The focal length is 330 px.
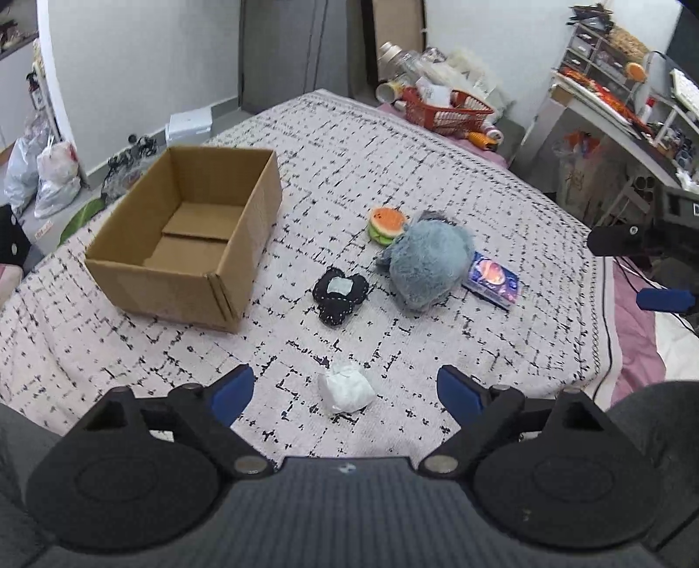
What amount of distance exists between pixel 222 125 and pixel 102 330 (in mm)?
1463

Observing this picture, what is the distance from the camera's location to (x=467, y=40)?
78.3cm

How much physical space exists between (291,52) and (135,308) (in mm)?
1389

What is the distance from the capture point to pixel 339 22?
3.134ft

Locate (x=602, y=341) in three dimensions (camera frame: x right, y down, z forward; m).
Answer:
(0.370, 0.072, 0.359)

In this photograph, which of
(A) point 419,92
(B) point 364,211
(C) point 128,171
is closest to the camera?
(B) point 364,211

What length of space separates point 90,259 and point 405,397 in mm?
331

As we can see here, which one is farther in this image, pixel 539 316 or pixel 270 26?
pixel 270 26

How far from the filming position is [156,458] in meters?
0.054

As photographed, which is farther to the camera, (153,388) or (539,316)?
(539,316)

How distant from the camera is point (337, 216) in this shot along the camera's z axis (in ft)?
1.444

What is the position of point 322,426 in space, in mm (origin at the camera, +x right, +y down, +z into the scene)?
(-22, 121, 273)

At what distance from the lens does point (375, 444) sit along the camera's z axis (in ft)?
0.868

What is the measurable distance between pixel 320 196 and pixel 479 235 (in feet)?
0.793

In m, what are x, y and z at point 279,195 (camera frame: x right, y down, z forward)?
(-0.085, -0.121, 0.392)

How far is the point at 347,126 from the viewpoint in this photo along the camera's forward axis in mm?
574

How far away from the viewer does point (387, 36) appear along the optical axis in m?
0.693

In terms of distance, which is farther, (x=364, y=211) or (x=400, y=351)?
(x=364, y=211)

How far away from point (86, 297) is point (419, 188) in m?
0.513

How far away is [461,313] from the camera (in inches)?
13.96

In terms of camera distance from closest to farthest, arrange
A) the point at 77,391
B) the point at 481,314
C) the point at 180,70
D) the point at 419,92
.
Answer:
1. the point at 77,391
2. the point at 481,314
3. the point at 419,92
4. the point at 180,70

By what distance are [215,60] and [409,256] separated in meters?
1.563

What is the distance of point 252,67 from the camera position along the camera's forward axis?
4.304 feet
